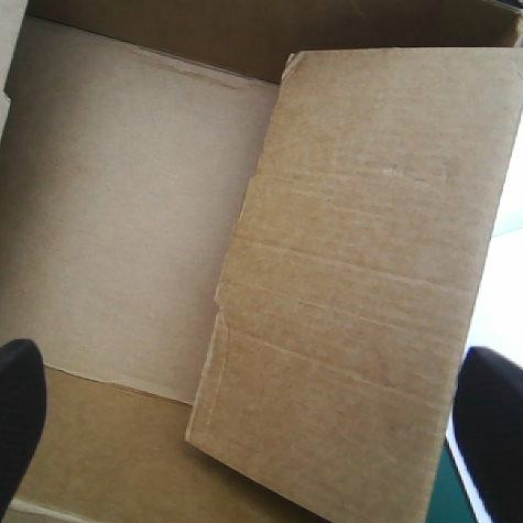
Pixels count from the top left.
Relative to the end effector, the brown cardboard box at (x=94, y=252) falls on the left.
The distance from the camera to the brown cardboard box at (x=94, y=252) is 11 inches.
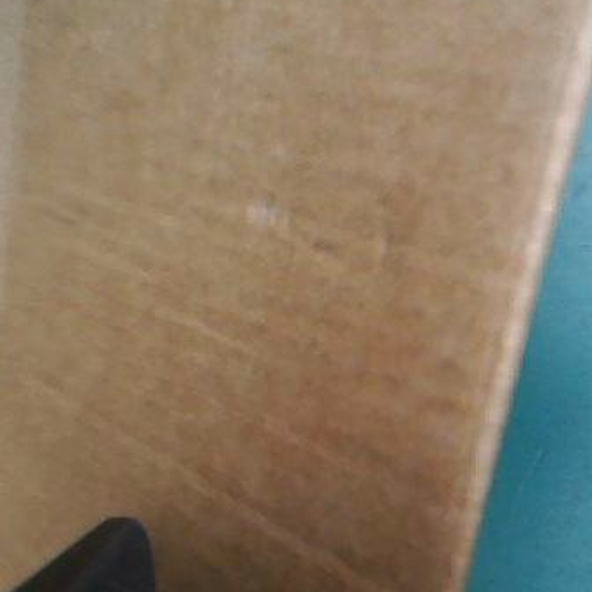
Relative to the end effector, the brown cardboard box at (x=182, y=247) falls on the left.
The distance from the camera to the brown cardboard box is 5 inches.
